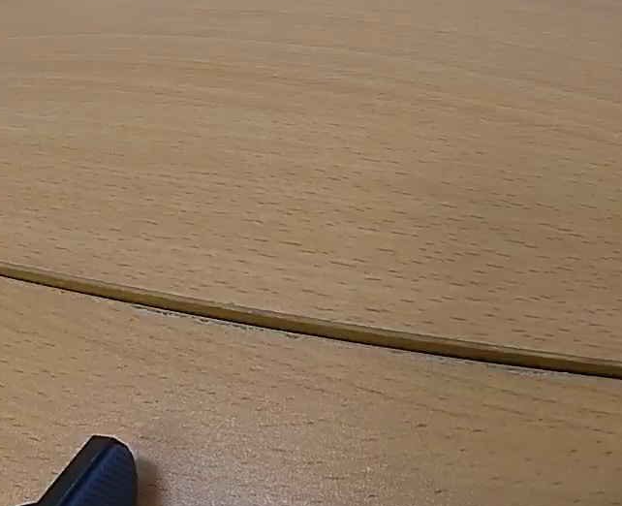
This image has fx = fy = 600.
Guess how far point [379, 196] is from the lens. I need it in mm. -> 150 mm
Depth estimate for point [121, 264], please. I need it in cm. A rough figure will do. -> 15 cm
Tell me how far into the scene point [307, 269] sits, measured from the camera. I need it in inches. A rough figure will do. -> 5 in
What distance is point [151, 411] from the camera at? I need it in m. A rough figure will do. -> 0.12 m
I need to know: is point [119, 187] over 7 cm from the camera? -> Yes
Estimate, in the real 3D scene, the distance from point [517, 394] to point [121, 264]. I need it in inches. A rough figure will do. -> 4 in
